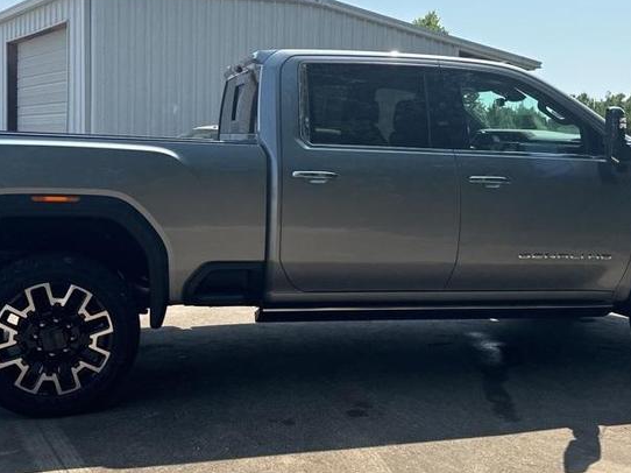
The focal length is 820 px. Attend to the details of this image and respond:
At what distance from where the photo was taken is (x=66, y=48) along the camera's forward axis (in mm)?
13451

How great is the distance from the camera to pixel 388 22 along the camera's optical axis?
50.2 feet

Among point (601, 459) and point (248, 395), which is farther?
point (248, 395)

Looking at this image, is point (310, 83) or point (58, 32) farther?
point (58, 32)

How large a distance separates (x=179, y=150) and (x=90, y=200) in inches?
21.5

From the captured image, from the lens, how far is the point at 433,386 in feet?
16.9

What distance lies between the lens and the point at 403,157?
4788 mm

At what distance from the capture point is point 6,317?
165 inches

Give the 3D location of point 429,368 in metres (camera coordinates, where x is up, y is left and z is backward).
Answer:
(-0.88, -0.76, -5.56)

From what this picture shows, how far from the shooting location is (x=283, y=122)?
4.68 metres

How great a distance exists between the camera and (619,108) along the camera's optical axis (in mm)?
4982

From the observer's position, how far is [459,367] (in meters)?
5.62

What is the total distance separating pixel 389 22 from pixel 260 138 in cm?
1125

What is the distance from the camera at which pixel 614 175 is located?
16.8ft

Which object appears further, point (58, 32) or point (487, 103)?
point (58, 32)

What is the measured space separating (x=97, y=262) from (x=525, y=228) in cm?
251

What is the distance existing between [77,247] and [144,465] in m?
1.39

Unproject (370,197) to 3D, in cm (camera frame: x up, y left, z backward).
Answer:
(22, -31, -469)

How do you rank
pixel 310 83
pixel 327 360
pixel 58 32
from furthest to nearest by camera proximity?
pixel 58 32 → pixel 327 360 → pixel 310 83

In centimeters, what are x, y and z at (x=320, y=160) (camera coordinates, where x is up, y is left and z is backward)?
(43, -3, -463)

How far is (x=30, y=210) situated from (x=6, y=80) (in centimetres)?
1289

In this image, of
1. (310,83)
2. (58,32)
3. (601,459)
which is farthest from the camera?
(58,32)

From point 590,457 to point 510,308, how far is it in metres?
1.22
